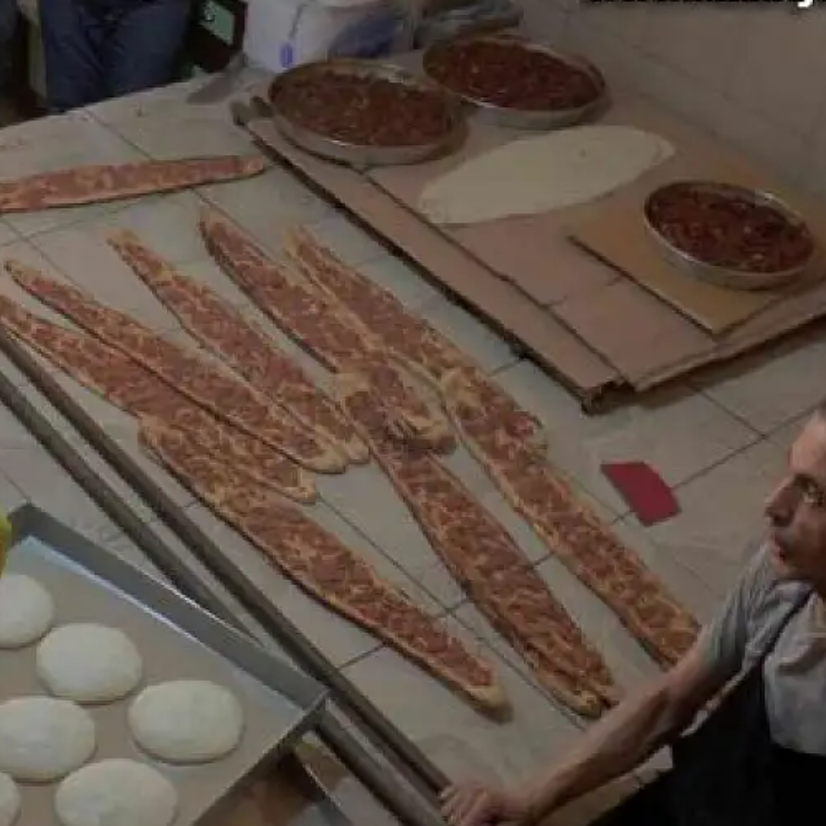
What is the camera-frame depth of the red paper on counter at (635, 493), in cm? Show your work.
Edge pixels: (621, 461), (666, 520)
Real size parallel to the image plane ≈ 14.9 cm
Size in the image = sqrt((666 - 621)^2 + (520 - 461)^2) = 74 px
Focal length ≈ 1350 px
Distance = focal length * real size / size in the image = 1350 * 14.9 / 74 = 271.8 cm
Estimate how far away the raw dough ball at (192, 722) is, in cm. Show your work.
Edge pixels: (127, 721), (244, 721)
Real size parallel to the image plane ≈ 17.6 cm
Size in the image = 244 - 127 = 117 px
Distance = focal length * real size / size in the image = 1350 * 17.6 / 117 = 203.1 cm
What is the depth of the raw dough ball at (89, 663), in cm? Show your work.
Edge pixels: (35, 662), (142, 662)
Real size parallel to the image plane ≈ 16.7 cm
Size in the image = 142 - 35 = 107 px
Distance = focal length * real size / size in the image = 1350 * 16.7 / 107 = 210.7 cm
